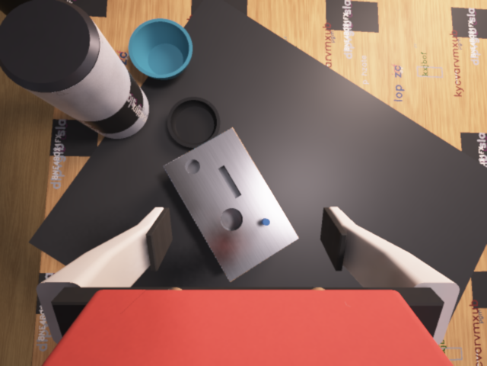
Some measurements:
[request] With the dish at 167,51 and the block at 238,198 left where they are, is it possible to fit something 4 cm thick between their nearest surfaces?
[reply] Yes.
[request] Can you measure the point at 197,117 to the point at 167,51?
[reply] Approximately 8 cm.
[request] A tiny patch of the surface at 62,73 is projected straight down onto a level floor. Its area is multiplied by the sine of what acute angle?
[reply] Approximately 90°.
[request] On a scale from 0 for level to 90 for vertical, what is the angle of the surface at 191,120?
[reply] Approximately 0°.
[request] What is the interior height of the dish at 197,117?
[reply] Approximately 1 cm.
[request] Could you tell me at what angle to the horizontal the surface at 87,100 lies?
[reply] Approximately 90°.
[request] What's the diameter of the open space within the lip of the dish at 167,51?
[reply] Approximately 6 cm.
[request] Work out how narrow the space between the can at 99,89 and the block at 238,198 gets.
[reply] Approximately 6 cm.
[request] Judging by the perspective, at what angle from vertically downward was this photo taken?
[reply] Approximately 7°.
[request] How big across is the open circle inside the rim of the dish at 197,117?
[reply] Approximately 5 cm.
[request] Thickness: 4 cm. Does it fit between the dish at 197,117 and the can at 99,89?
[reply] No.
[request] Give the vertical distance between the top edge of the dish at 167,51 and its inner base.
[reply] Approximately 2 cm.
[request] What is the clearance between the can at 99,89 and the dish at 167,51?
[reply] Approximately 1 cm.
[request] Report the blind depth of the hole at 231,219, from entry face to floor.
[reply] Approximately 3 cm.
